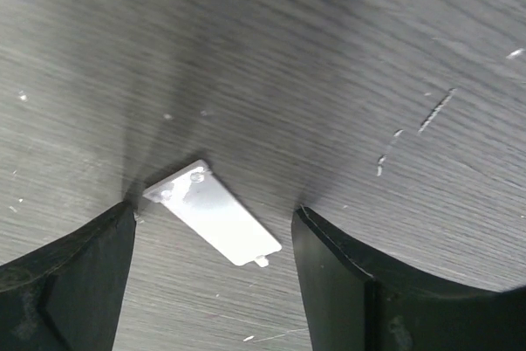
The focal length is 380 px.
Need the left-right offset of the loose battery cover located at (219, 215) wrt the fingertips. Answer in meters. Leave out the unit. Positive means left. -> -0.003
